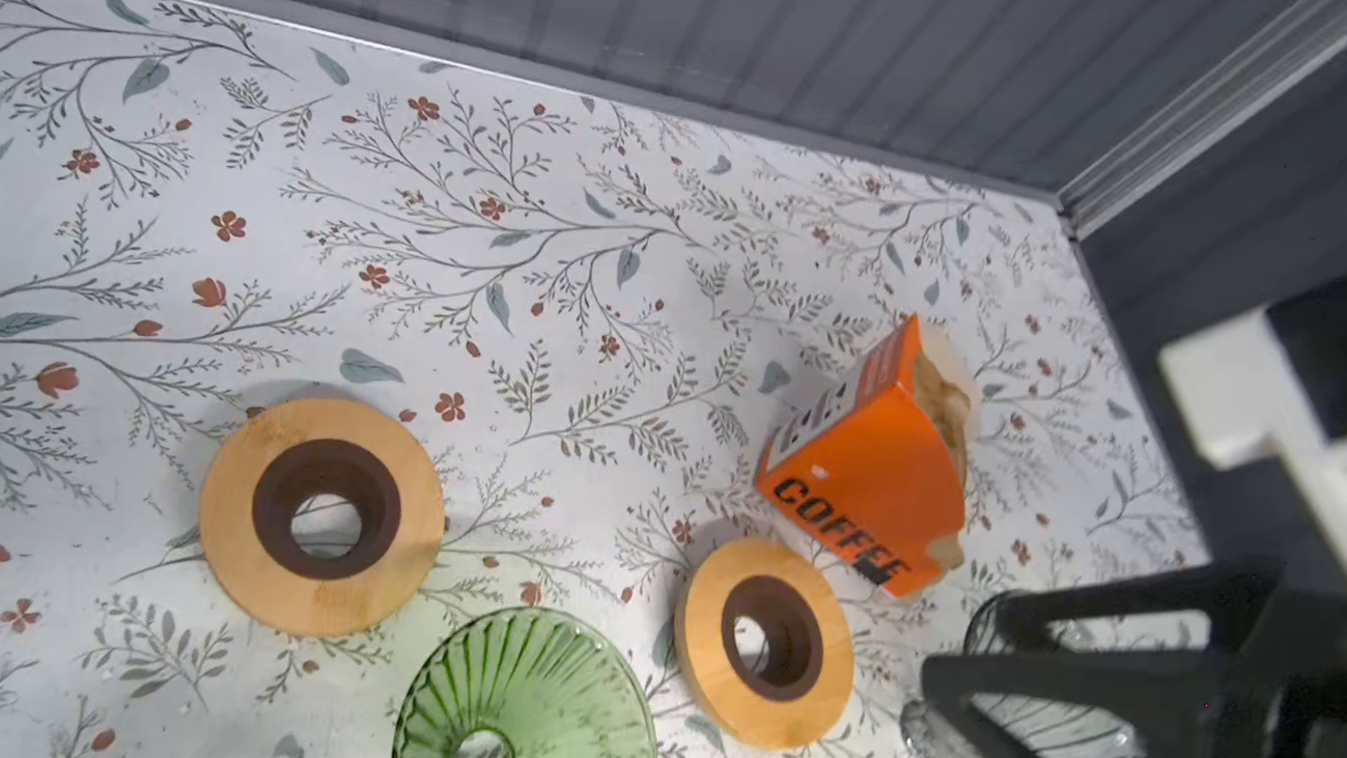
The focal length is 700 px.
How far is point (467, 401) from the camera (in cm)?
37.4
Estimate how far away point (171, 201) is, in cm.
35.4
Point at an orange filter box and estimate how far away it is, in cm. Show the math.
Position in the image: (863, 461)
Endpoints: (826, 392), (960, 554)
Apparent size = √((960 − 826)² + (554 − 392)²) = 210 px
True size ≈ 10.9 cm
Distance from the camera = focal length × true size ÷ apparent size = 700 × 10.9 ÷ 210 = 36.3 cm
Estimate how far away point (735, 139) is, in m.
0.54
